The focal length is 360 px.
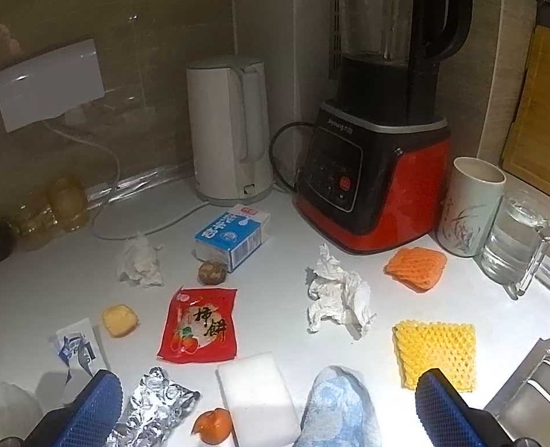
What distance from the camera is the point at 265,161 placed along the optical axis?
61.7 centimetres

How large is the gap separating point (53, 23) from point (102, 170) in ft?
1.029

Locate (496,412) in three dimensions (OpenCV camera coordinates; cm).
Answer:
(24.3, 19.4, 28.7)

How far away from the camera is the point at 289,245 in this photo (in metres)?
0.533

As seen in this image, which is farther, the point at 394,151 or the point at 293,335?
the point at 394,151

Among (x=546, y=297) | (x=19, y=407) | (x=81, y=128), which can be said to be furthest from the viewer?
(x=81, y=128)

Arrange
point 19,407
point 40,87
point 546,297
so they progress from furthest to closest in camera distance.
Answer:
point 40,87, point 546,297, point 19,407

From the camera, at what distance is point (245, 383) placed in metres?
0.320

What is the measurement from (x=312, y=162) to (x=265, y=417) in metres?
0.381

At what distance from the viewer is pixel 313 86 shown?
583 millimetres

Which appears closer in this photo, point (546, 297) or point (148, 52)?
point (546, 297)

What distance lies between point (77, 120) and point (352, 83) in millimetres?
477

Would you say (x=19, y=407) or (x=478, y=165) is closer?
(x=19, y=407)

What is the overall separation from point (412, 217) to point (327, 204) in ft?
0.422

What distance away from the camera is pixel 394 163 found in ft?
1.448

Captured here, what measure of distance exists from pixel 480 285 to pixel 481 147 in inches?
9.03

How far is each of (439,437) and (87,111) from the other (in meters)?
0.683

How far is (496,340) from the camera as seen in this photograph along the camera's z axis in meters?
0.368

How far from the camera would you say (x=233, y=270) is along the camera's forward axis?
1.595ft

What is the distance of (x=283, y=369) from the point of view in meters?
0.354

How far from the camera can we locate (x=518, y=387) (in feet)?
1.010

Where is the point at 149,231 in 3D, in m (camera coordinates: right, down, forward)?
(-0.211, 0.010, 0.575)

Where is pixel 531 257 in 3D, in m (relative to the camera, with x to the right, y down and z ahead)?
(0.356, 0.034, 0.398)
